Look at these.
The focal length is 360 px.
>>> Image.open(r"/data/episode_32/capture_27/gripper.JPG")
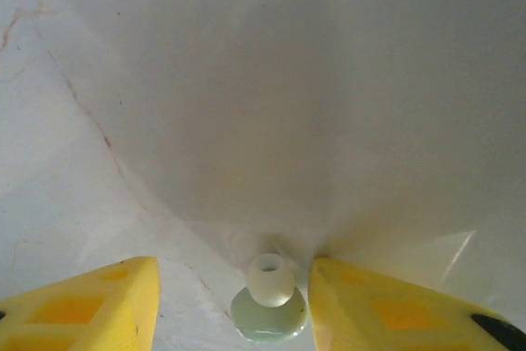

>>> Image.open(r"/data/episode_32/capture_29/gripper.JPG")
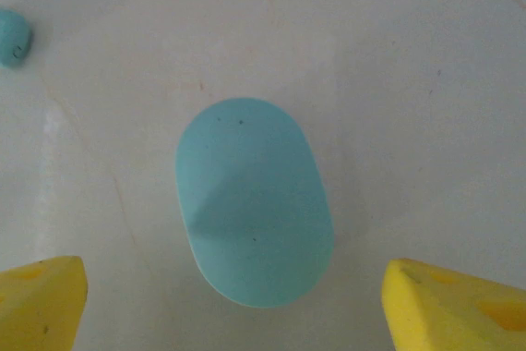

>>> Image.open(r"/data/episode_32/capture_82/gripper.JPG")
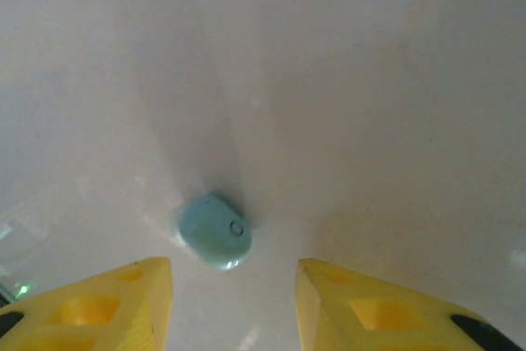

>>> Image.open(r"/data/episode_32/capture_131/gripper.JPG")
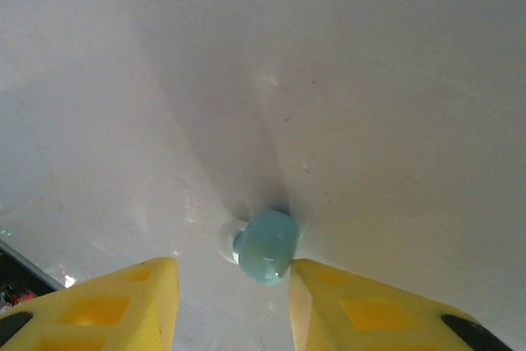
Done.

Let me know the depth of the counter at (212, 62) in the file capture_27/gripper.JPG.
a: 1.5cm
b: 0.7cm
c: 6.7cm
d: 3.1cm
c
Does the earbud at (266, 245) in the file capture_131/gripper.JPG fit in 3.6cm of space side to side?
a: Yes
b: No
a
